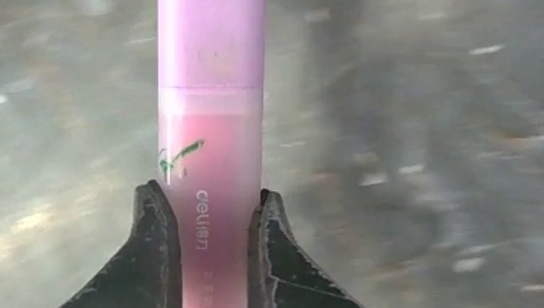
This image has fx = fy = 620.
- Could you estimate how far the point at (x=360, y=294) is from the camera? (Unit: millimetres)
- It's roughly 174 millimetres from the lens.
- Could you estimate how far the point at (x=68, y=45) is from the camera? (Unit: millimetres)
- It's roughly 214 millimetres from the lens.
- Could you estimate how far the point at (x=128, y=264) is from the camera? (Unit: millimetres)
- It's roughly 96 millimetres from the lens.
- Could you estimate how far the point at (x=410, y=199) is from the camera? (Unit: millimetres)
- It's roughly 166 millimetres from the lens.
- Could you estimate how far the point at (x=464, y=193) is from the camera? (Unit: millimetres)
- It's roughly 159 millimetres from the lens.
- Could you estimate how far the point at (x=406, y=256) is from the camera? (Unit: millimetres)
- It's roughly 167 millimetres from the lens.
